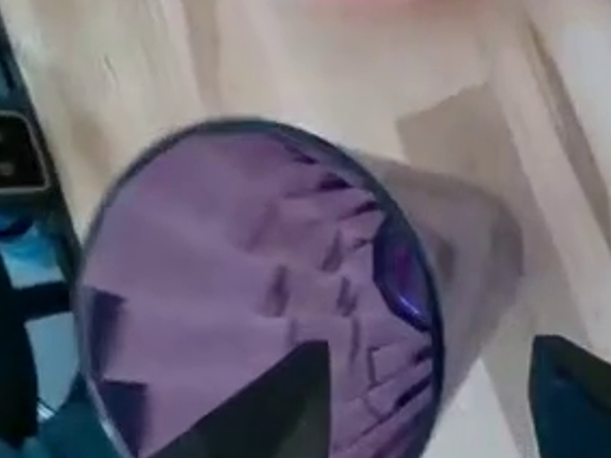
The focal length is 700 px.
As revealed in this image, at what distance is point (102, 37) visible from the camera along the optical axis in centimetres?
36.5

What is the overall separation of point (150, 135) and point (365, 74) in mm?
118

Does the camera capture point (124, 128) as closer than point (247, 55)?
No

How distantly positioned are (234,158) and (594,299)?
6.49 inches

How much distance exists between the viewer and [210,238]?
182 mm

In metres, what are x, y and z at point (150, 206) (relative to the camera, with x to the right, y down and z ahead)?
(-0.035, -0.005, 0.164)

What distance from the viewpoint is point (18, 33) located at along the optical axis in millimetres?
393

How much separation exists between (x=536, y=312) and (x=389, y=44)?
0.125 m

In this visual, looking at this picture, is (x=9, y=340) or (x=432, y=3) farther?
(x=9, y=340)

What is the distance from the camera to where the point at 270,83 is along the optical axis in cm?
32.0

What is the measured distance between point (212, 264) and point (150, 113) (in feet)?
0.612

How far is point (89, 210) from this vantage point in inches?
14.85

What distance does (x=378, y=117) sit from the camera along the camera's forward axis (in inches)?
11.64

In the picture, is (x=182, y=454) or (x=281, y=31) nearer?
(x=182, y=454)

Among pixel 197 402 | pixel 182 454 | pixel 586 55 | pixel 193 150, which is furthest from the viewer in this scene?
pixel 586 55

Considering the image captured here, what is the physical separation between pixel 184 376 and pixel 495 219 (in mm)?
127

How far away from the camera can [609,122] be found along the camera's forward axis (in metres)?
0.251

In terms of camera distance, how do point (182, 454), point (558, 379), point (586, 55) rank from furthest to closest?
point (586, 55), point (558, 379), point (182, 454)

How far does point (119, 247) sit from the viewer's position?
0.549 feet

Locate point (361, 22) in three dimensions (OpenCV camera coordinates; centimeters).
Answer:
(2.4, -8.7, 29.7)

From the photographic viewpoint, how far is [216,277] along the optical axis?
0.190 m

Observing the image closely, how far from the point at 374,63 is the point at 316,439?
23.9cm

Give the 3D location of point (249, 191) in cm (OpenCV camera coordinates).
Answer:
(-1.3, -0.9, 17.8)
